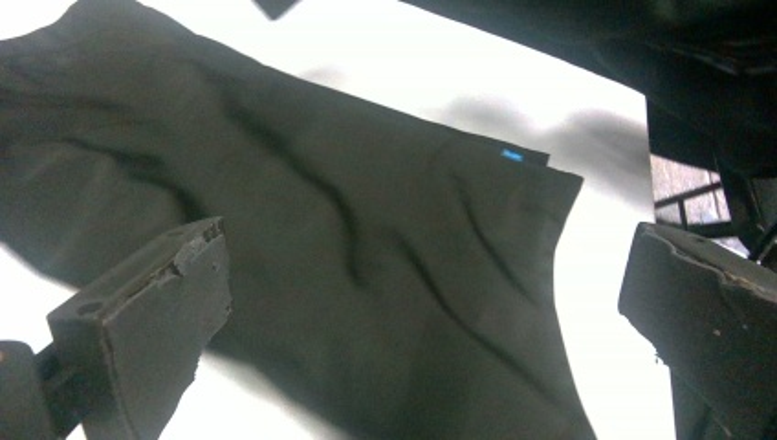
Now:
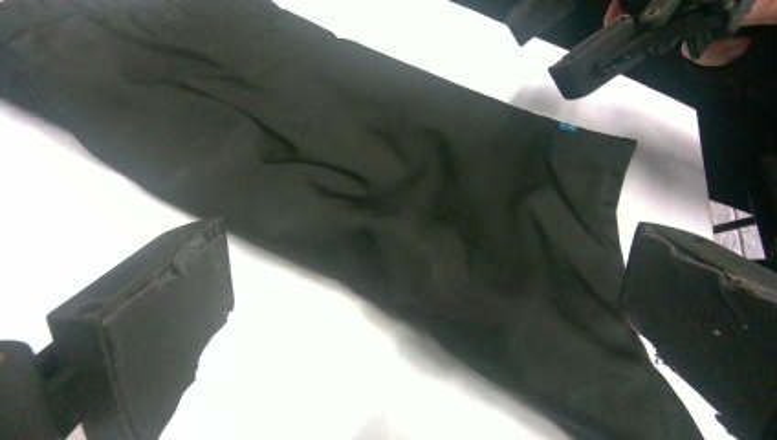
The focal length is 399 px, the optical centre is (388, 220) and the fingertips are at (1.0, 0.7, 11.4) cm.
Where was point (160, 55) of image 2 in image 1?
[54, 110]
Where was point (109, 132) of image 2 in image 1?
out of view
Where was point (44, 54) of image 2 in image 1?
out of view
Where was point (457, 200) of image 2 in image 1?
[372, 253]
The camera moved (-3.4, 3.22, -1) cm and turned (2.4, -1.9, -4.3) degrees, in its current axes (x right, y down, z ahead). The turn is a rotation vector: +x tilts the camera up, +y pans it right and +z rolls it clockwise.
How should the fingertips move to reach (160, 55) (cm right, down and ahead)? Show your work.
In image 1: (54, 110)
Lens distortion: small
Without the rotation = (54, 110) rotated by (-2.4, 1.9, 4.3) degrees = (88, 107)
Disparity in x = 88 - 160 = -72 px
Pixels from centre = 88 - 388 = -300 px
Depth = (focal length × move right - pixels from centre × move ahead) / disparity = (399 × (-3.4) - (-300) × (-1)) / (-72) = (-1356.6 - 300) / (-72) = -1656.6 / (-72) = 23.0 cm
Right of the camera ≈ -13.3 cm
Down from the camera ≈ -9.6 cm
From the fingertips = (right, down, depth) - fingertips = (-13.3, -9.6, 23.0) - (1.0, 0.7, 11.4) = (-14.3, -10.3, 11.6) cm
If I closed now, would that point be between the fingertips? no
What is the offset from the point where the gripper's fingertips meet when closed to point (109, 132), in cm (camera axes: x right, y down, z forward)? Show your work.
In image 1: out of view, so can't triangulate
Depth by eye ≈ 18.5 cm
Right of the camera ≈ -13.1 cm
Down from the camera ≈ -4.1 cm
From the fingertips = (right, down, depth) - fingertips = (-13.1, -4.1, 18.5) - (1.0, 0.7, 11.4) = (-14.1, -4.8, 7.1) cm
If I closed now, would that point be between the fingertips? no
